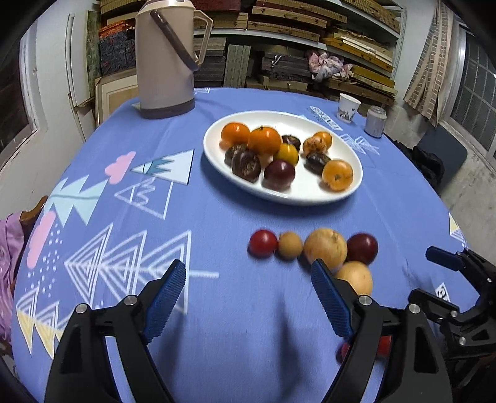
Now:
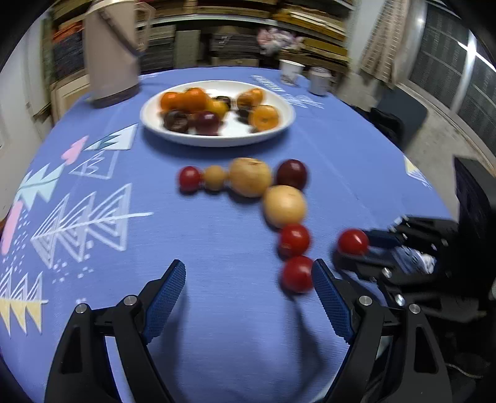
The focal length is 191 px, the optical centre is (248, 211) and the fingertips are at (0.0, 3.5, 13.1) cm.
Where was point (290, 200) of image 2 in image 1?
[362, 282]
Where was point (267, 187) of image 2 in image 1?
[341, 263]
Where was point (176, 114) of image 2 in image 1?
[246, 156]
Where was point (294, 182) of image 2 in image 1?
[364, 258]
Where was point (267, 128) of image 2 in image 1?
[339, 187]
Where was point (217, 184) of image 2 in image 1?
[293, 254]
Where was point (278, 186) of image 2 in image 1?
[351, 263]
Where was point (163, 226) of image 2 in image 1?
[231, 292]
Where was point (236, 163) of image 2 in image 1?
[316, 235]
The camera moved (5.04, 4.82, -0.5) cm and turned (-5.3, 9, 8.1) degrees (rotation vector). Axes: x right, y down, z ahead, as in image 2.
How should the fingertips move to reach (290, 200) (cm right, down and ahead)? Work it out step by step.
Same point in image 1: (362, 282)
Lens distortion: too large to triangulate
Depth ≈ 17.2 cm
Right of the camera = (x - centre x) · depth / focal length = (290 - 248) · 17.2 / 191 = 3.8 cm
Down from the camera = (y - centre y) · depth / focal length = (200 - 211) · 17.2 / 191 = -1.0 cm
Offset = (right, down, depth) - fingertips = (3.8, -1.0, 17.2) - (0.0, 3.5, 13.1) = (3.8, -4.5, 4.1) cm
Between the fingers? no
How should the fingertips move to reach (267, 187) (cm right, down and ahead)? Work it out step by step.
Same point in image 1: (341, 263)
Lens distortion: too large to triangulate
Depth ≈ 18.9 cm
Right of the camera = (x - centre x) · depth / focal length = (267 - 248) · 18.9 / 191 = 1.9 cm
Down from the camera = (y - centre y) · depth / focal length = (187 - 211) · 18.9 / 191 = -2.4 cm
Offset = (right, down, depth) - fingertips = (1.9, -2.4, 18.9) - (0.0, 3.5, 13.1) = (1.9, -5.9, 5.8) cm
Between the fingers? no
